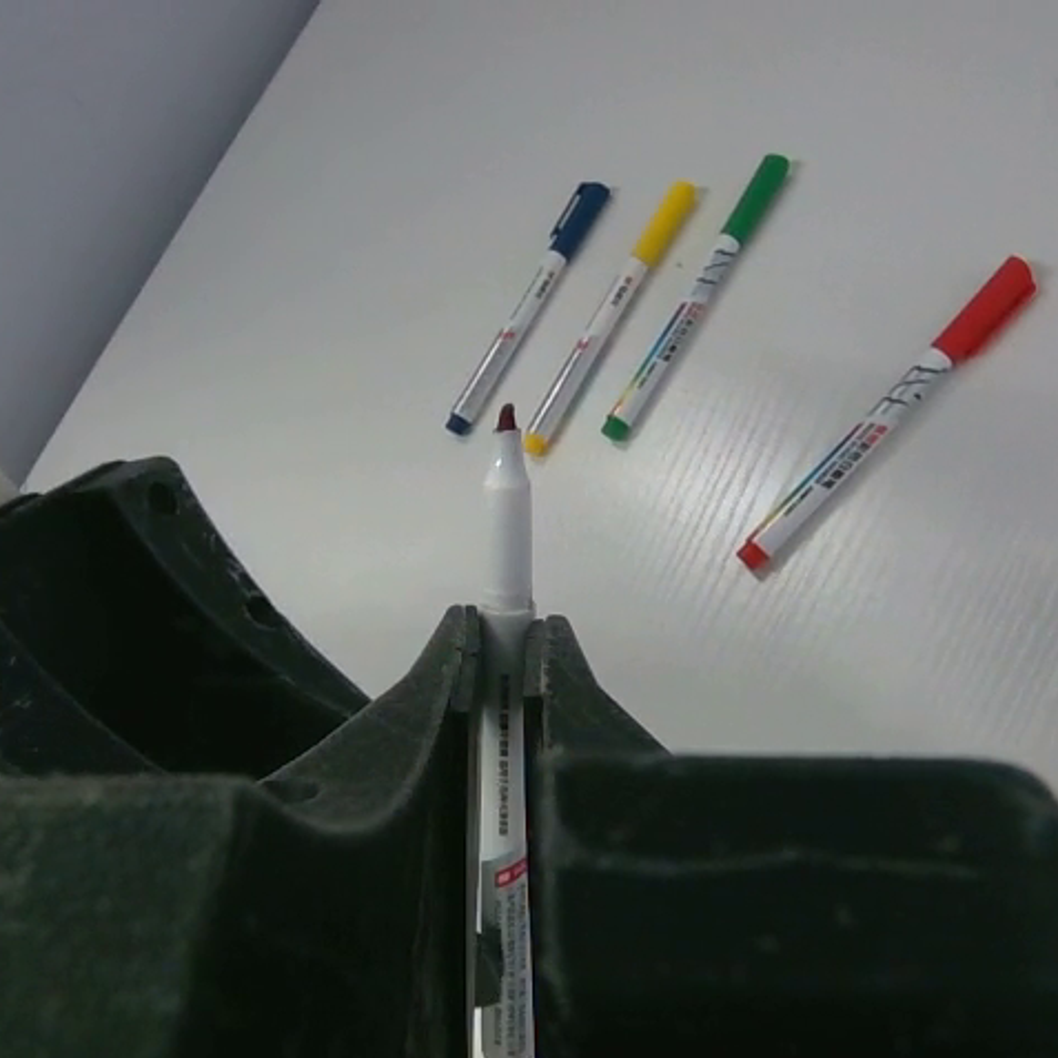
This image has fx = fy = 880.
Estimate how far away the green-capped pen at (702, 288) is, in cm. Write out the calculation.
Physical size: about 14.1 cm
Endpoints: (613, 437), (782, 156)
Size in pixels = sqrt((782 - 613)^2 + (437 - 156)^2) = 328 px
Depth = focal length * physical size / size in pixels = 880 * 14.1 / 328 = 37.8 cm
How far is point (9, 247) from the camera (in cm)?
61.6
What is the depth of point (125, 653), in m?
0.181
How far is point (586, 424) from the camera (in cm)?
37.8
